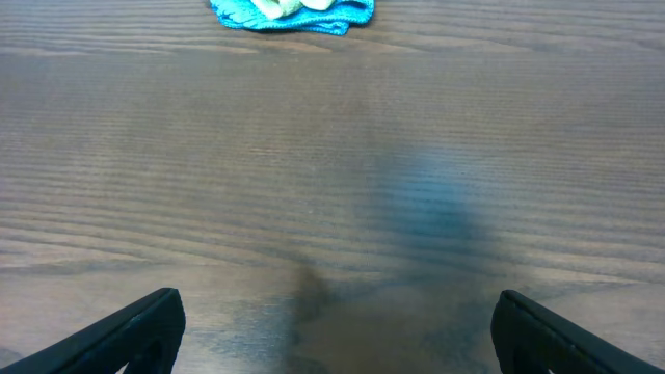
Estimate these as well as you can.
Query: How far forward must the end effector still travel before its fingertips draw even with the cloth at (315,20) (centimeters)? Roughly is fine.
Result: 24 cm
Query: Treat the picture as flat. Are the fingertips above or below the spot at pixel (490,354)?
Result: Above
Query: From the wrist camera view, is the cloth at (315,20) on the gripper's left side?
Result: Yes
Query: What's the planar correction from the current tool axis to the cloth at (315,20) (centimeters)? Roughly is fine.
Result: Left: 2 cm / up: 7 cm
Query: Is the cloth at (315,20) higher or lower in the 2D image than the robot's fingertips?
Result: Higher
